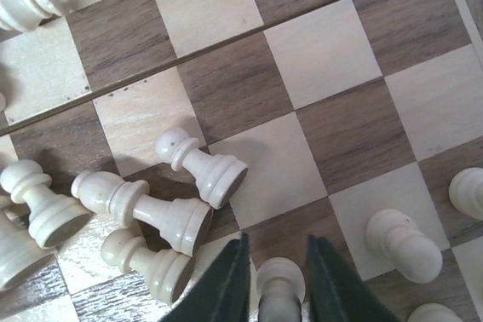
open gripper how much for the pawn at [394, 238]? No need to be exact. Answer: 1 centimeter.
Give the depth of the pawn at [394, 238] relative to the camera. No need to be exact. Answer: 9 centimeters.
